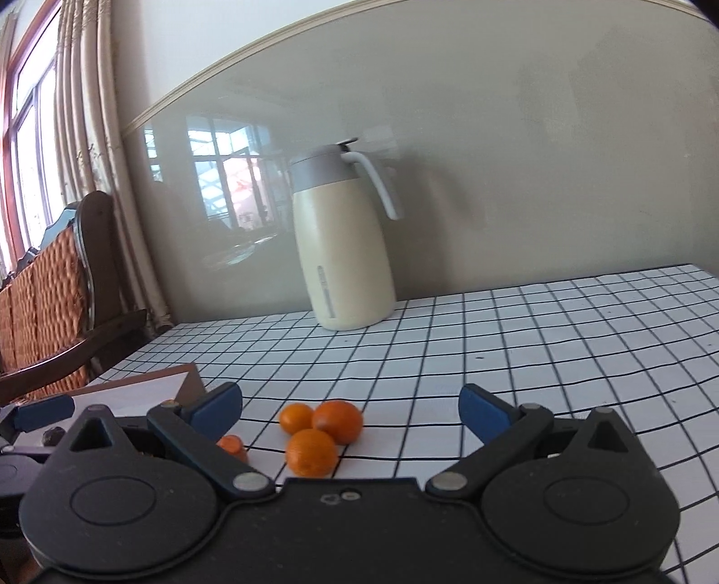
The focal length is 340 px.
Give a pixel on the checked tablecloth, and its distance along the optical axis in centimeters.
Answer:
[541,352], 31.9 centimeters

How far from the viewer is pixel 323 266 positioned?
1.561ft

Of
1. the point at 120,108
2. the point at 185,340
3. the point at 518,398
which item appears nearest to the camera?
the point at 518,398

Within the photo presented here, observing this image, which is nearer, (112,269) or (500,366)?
(500,366)

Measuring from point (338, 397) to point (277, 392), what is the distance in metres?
0.080

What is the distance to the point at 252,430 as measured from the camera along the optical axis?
30.4 cm

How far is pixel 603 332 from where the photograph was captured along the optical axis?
12.33 inches

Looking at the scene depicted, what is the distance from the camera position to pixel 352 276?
476 mm

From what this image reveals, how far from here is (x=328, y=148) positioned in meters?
0.443

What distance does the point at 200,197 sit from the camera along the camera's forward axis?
669 mm

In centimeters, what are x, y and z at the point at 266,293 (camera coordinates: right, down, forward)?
(-19.4, 0.2, 68.8)

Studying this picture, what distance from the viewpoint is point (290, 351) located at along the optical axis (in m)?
0.472

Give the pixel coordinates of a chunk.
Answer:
[233,447]

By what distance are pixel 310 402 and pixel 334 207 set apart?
262 millimetres

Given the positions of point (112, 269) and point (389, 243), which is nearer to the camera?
point (389, 243)

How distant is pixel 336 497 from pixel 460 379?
11.38 inches

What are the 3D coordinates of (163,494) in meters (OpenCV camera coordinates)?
(-0.035, 0.036, 0.045)

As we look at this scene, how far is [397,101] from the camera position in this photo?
503 mm

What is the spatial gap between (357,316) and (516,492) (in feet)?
1.445
